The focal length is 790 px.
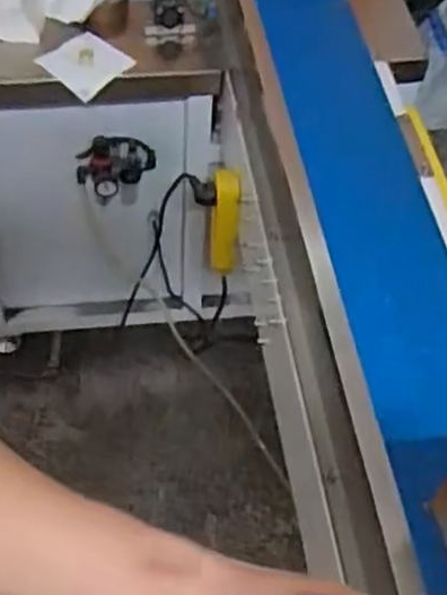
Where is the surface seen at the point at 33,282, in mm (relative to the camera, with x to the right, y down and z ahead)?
(-396, -29, 1615)

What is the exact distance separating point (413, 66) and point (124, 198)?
55.0cm

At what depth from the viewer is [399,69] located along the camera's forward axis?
127.2 cm

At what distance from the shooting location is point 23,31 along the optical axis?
1.246 metres

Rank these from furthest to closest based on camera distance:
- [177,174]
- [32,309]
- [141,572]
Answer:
[32,309], [177,174], [141,572]

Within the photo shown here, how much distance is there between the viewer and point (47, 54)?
4.007 ft

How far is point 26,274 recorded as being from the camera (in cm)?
160.2

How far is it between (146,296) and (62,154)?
1.198 feet

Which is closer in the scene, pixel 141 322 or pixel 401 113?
pixel 401 113

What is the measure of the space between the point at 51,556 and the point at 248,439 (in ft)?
3.696

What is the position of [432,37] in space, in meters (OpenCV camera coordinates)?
(0.510, -0.633, 2.058)

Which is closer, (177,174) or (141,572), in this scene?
(141,572)

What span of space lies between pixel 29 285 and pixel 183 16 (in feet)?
2.036

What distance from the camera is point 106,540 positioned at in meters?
0.400

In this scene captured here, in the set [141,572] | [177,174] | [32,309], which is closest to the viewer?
[141,572]

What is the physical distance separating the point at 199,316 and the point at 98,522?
4.289ft

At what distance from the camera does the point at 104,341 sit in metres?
1.737

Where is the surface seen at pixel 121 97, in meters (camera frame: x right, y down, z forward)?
(-0.170, -0.324, 1.316)

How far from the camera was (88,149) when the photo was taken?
1.415 m

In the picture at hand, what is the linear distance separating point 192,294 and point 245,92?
527 mm

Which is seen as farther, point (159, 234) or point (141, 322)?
point (141, 322)

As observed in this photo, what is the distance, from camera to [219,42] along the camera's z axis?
139.7 cm

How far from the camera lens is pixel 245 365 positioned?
6.248 ft
